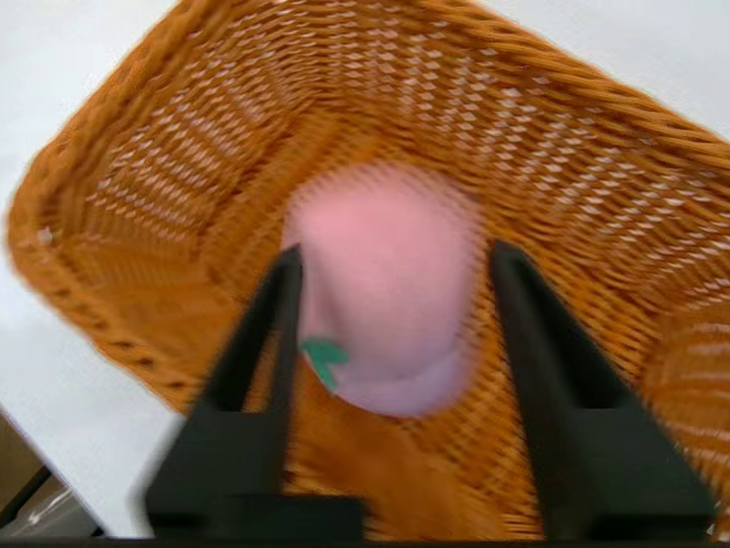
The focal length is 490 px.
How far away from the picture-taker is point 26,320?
0.254 meters

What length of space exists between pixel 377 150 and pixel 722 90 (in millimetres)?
199

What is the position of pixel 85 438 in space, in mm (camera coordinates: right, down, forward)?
(-137, 80, 234)

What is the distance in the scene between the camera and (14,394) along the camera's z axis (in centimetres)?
24.2

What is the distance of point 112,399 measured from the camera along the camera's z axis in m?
0.240

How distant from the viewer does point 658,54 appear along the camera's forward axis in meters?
0.287

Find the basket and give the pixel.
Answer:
(546,113)

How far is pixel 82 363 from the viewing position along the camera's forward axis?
24.6 cm

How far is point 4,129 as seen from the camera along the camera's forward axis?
29.0cm

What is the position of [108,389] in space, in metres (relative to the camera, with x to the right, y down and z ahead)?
(-0.129, 0.058, 0.241)

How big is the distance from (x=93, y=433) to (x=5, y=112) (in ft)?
0.680

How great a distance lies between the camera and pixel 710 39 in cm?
28.9

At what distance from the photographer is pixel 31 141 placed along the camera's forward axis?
0.937ft
